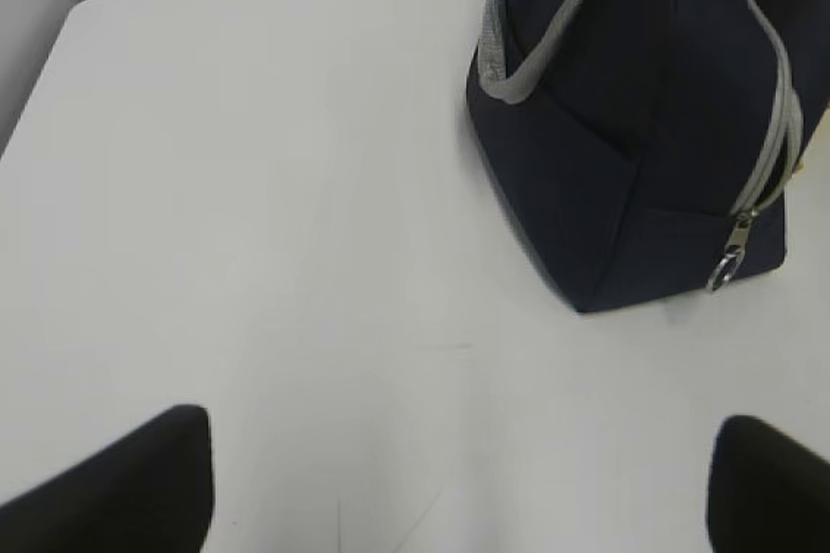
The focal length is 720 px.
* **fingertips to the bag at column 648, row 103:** 0.263 m
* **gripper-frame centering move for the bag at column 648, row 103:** 0.086 m right; 0.037 m up
